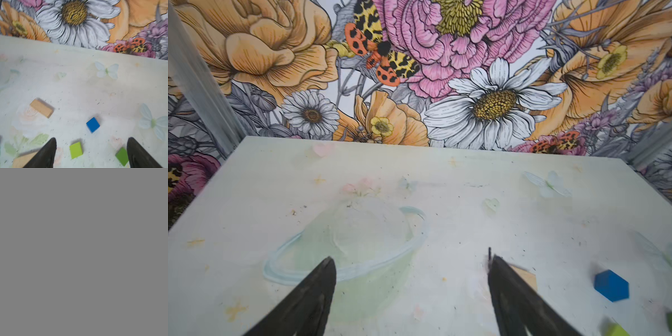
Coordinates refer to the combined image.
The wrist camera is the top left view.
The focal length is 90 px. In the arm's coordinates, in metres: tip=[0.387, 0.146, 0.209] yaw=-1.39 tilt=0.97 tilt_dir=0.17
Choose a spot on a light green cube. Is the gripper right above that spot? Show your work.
Light green cube: at (76, 150)
Where the gripper would land: (89, 144)
Offset right in the image ≈ -0.035 m
Offset up in the image ≈ -0.013 m
Image right, in the arm's axes = (cos(yaw), sin(yaw)) = (cos(-1.39), sin(-1.39)) = (0.180, -0.984)
Image up, in the arm's axes = (-sin(yaw), cos(yaw)) = (0.984, 0.180)
Move = offset right × image right + offset up × image up = -0.035 × (0.180, -0.984) + (-0.013) × (0.984, 0.180) = (-0.019, 0.032) m
Target = tip + move = (0.387, 0.146) + (-0.019, 0.032) = (0.368, 0.178) m
Distance to move = √((-0.019)² + 0.032²) = 0.037 m
Lined up (within 0.02 m)? 0.037 ≥ 0.02, so no
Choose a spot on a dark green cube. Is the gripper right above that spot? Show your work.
Dark green cube: at (122, 156)
Where the gripper would land: (89, 144)
Offset right in the image ≈ 0.088 m
Offset up in the image ≈ -0.026 m
Image right, in the arm's axes = (cos(yaw), sin(yaw)) = (cos(-1.39), sin(-1.39)) = (0.180, -0.984)
Image up, in the arm's axes = (-sin(yaw), cos(yaw)) = (0.984, 0.180)
Move = offset right × image right + offset up × image up = 0.088 × (0.180, -0.984) + (-0.026) × (0.984, 0.180) = (-0.010, -0.091) m
Target = tip + move = (0.387, 0.146) + (-0.010, -0.091) = (0.377, 0.055) m
Distance to move = √((-0.010)² + (-0.091)²) = 0.092 m
Lined up (within 0.02 m)? 0.092 ≥ 0.02, so no
